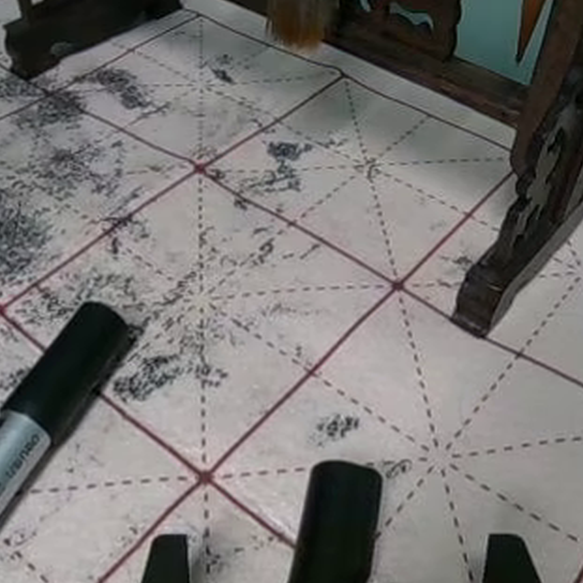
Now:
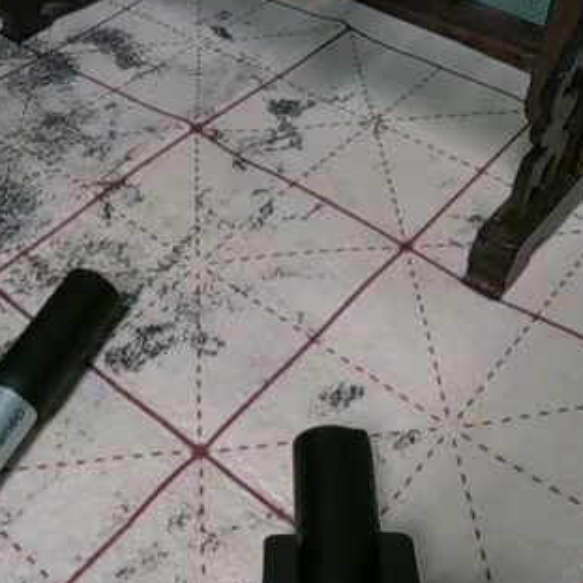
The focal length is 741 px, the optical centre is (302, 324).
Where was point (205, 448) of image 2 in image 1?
[209, 475]
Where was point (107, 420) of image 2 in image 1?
[116, 447]
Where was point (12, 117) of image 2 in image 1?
[21, 153]
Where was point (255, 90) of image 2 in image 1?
[255, 133]
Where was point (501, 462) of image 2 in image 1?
[486, 490]
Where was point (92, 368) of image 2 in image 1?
[101, 396]
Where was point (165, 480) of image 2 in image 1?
[172, 504]
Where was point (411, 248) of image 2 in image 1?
[403, 287]
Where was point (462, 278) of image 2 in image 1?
[450, 317]
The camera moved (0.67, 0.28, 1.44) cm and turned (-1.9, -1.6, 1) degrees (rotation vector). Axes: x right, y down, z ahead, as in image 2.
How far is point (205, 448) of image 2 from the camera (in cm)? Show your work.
In image 1: (209, 475)
Lens distortion: small
With the camera's turn undone = (209, 475) rotated by (1.9, 1.6, -1) degrees = (233, 451)
Parallax in x = 233 - 205 = 28 px
Pixels from centre = 233 - 302 = -69 px
Depth = (focal length × move right - pixels from centre × move ahead) / parallax = (741 × 0.67 - (-69) × 1.44) / 28 = (496.47 - (-99.36)) / 28 = 595.83 / 28 = 21.3 cm
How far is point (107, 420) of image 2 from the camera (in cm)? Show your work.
In image 1: (116, 447)
Lens distortion: small
With the camera's turn undone = (116, 447) rotated by (1.9, 1.6, -1) degrees = (141, 424)
Parallax in x = 141 - 107 = 34 px
Pixels from centre = 141 - 302 = -161 px
Depth = (focal length × move right - pixels from centre × move ahead) / parallax = (741 × 0.67 - (-161) × 1.44) / 34 = (496.47 - (-231.84)) / 34 = 728.31 / 34 = 21.4 cm
